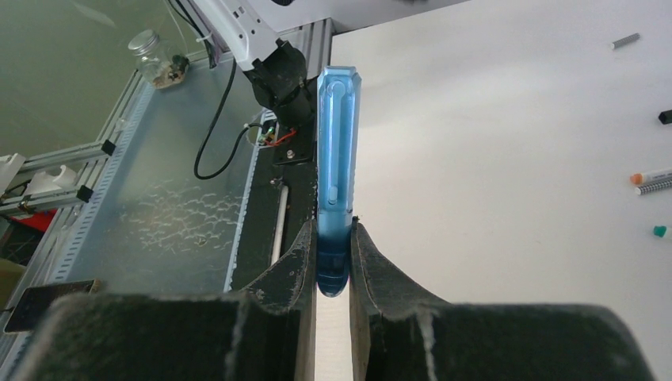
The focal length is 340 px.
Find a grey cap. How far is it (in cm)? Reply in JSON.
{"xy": [146, 40], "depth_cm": 76.3}
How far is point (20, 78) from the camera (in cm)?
120.4
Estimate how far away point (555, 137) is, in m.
0.45
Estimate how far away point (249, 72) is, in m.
0.50
